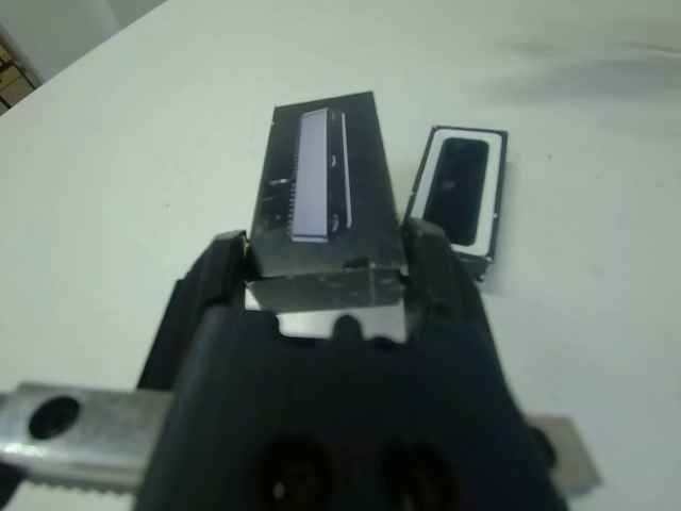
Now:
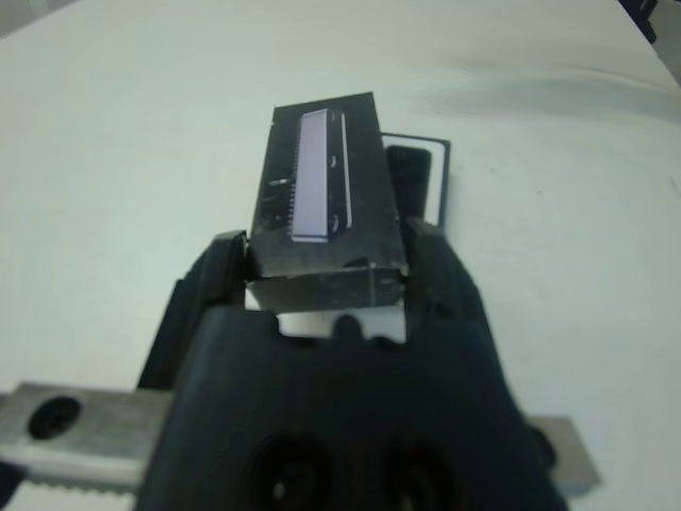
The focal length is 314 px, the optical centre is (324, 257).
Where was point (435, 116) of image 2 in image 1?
[492, 105]
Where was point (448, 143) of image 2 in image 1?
[505, 133]
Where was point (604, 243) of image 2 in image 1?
[661, 228]
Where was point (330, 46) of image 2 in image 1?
[385, 40]
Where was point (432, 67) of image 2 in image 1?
[489, 55]
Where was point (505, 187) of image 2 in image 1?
[563, 175]
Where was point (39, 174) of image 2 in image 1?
[143, 172]
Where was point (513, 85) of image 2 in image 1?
[573, 70]
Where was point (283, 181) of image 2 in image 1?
on the gripper
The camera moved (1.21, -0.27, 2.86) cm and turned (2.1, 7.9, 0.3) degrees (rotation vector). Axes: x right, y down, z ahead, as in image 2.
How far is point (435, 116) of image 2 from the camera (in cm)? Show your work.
Match in image 1: (492, 105)
Lens distortion: small
Without the rotation = (492, 105) rotated by (-2.1, -7.9, -0.3) degrees = (437, 127)
Shift in y = 127 - 116 = 11 px
Pixels from centre = 127 - 257 = -130 px
Depth = (focal length * move down - pixels from centre * move ahead) / shift = (314 * (-0.27) - (-130) * 2.86) / 11 = (-84.78 - (-371.8)) / 11 = 287.02 / 11 = 26.1 cm
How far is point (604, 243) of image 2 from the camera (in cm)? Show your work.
Match in image 1: (661, 228)
Lens distortion: too large to triangulate
Depth by eye ≈ 18.2 cm
